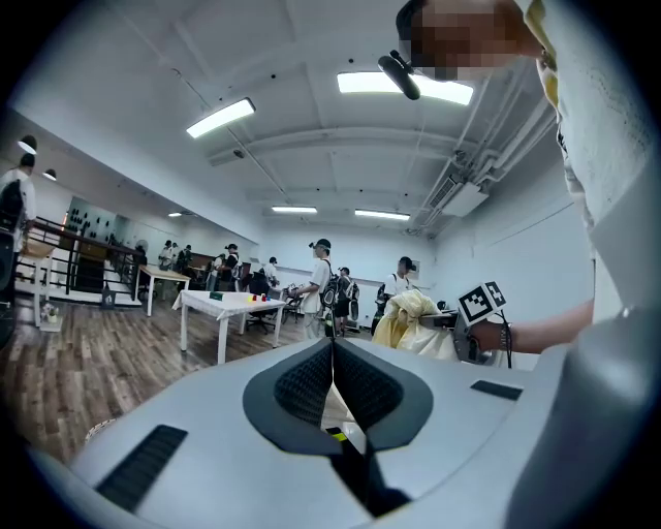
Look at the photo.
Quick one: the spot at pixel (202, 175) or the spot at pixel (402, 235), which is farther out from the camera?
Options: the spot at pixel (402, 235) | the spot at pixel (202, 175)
the spot at pixel (402, 235)
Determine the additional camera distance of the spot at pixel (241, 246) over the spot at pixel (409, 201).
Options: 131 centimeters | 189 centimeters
189 centimeters
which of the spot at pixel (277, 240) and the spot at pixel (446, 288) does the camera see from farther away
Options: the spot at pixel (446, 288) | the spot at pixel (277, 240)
the spot at pixel (277, 240)
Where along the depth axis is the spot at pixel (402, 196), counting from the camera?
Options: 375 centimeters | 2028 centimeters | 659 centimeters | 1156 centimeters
375 centimeters
